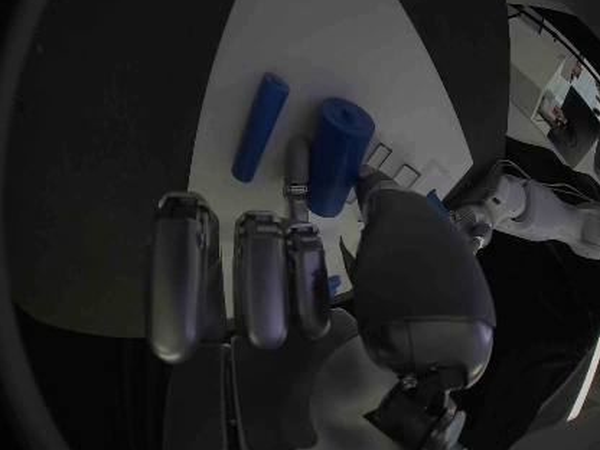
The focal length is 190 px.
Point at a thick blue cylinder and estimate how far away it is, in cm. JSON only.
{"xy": [335, 152], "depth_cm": 10.7}
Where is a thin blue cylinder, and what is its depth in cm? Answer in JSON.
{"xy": [258, 126], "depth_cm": 8.9}
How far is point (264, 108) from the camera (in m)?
0.085
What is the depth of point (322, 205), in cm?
12.6
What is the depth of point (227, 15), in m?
0.064
